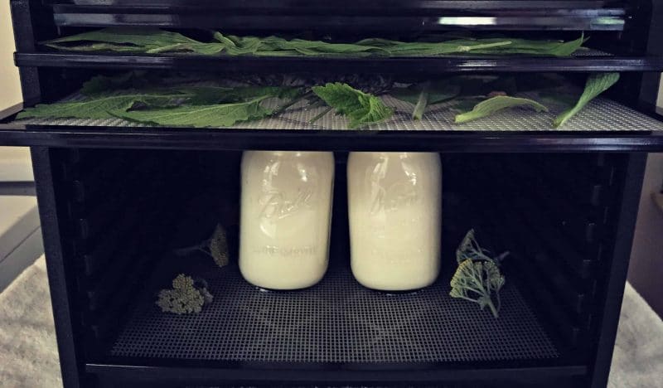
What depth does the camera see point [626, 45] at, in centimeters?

84.6 centimeters

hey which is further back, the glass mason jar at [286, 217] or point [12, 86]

point [12, 86]

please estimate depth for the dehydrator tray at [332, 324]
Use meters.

0.915 meters

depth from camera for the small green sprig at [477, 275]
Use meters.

0.947 meters

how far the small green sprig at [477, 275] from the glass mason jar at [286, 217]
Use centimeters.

19.6 centimeters

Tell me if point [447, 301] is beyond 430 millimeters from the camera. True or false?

true

